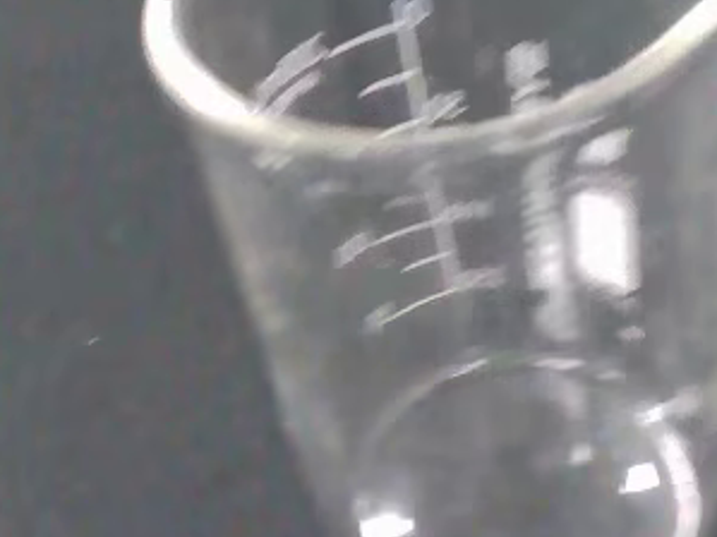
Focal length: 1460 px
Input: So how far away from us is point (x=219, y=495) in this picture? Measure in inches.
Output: 9.2 inches.
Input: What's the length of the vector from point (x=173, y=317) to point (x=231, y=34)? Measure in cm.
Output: My estimate is 9.2 centimeters.
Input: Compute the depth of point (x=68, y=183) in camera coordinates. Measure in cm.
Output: The depth is 30.2 centimeters.
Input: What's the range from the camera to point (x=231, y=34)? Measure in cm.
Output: Looks like 18.6 centimeters.
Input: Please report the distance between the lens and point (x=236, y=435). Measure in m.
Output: That's 0.243 meters.
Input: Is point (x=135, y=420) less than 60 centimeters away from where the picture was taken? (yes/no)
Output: Yes
